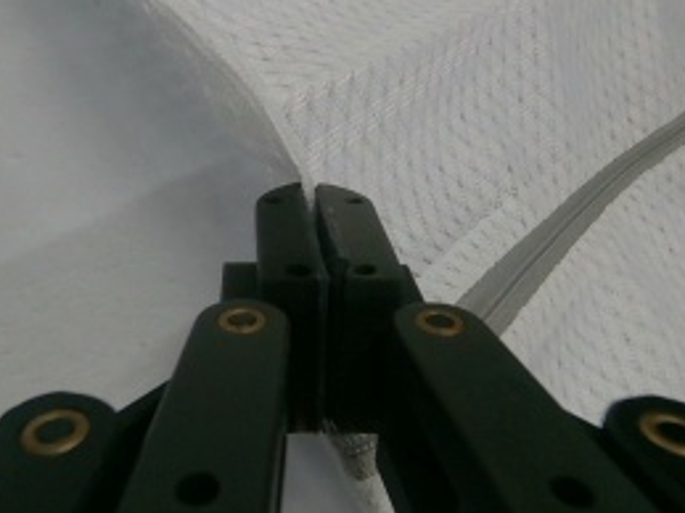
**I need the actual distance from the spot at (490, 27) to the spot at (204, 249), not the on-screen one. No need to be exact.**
14cm.

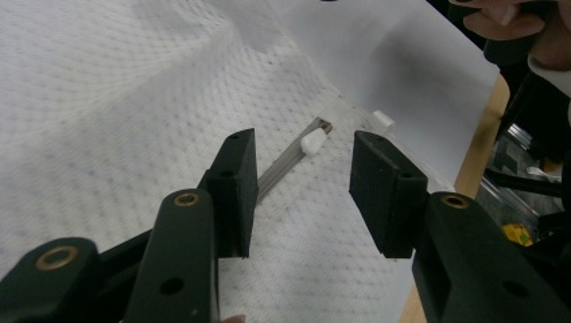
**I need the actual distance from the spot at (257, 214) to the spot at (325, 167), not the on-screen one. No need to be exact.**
5cm.

